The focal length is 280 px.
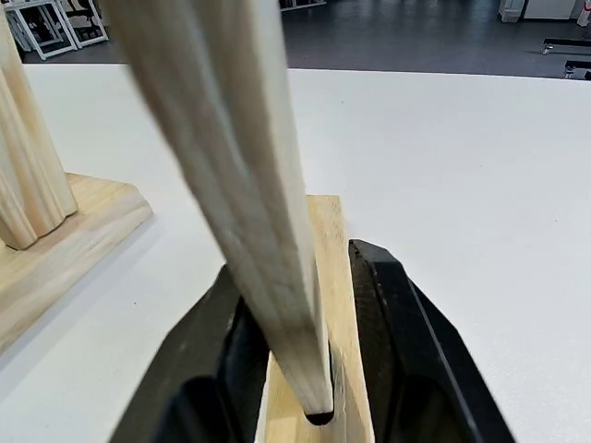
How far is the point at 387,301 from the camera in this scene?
6.0cm

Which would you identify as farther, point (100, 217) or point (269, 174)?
point (100, 217)

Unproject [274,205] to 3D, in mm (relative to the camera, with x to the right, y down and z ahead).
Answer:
(-7, -6, 60)

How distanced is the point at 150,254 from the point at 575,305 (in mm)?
257

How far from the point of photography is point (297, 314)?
0.065m

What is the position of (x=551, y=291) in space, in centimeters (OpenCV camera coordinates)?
(13.5, 3.1, 15.4)

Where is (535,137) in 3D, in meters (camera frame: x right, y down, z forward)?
(0.216, -0.091, 0.264)

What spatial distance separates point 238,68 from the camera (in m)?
0.051

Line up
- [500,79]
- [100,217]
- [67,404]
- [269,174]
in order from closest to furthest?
[269,174]
[67,404]
[100,217]
[500,79]

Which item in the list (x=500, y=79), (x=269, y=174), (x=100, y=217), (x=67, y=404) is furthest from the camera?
(x=500, y=79)

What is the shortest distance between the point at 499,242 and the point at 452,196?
1.97 inches

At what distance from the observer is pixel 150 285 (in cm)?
17.8

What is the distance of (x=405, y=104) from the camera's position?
1.100 ft

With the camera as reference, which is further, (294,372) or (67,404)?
(67,404)

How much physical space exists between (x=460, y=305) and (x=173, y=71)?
16.3 centimetres

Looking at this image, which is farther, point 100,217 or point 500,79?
point 500,79

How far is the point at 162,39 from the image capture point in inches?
1.88

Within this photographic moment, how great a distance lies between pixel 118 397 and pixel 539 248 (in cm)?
24.8

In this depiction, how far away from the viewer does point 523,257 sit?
17.1 centimetres

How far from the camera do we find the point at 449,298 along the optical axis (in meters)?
0.156

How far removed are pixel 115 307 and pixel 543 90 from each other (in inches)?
19.17

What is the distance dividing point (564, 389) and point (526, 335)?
1.03 inches

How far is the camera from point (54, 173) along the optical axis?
0.574ft
